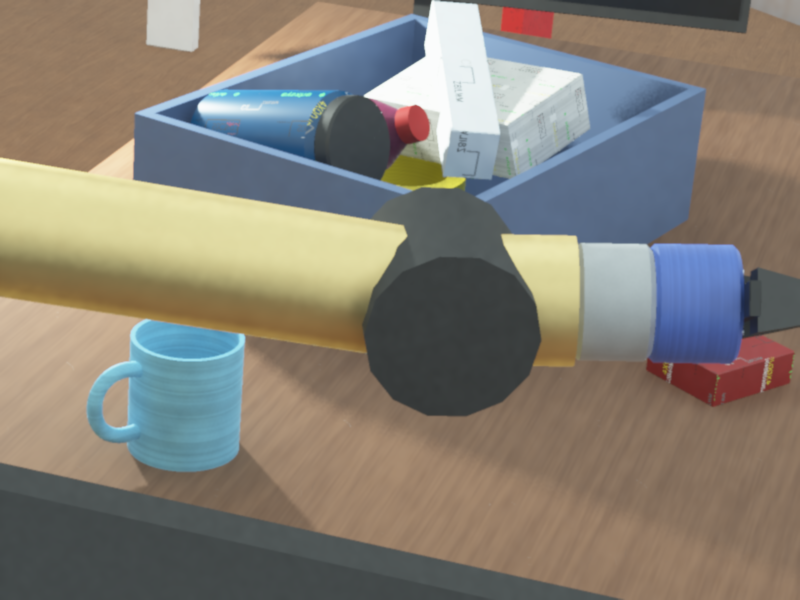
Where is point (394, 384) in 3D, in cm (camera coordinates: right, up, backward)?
(-0.3, -4.4, -112.7)

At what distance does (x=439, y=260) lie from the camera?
3.613 ft

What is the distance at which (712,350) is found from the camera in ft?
3.756

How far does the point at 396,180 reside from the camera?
185.8 centimetres

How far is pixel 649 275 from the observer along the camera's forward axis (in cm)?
113.7

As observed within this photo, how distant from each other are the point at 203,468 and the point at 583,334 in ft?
1.195

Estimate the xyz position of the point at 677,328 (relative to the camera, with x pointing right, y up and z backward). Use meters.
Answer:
(0.145, -0.015, -1.136)

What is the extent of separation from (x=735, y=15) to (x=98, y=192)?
108.5 cm

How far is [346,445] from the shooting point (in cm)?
145.9

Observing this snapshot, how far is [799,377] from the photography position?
1.617m

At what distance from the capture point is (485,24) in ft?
16.461

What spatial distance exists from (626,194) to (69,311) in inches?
18.42

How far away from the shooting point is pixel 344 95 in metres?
1.663

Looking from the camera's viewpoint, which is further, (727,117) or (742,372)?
(727,117)

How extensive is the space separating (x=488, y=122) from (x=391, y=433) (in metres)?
0.355

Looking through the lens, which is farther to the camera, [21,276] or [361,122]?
[361,122]

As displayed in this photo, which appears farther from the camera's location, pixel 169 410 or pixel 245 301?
pixel 169 410

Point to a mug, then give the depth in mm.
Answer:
(177, 396), 1386 mm
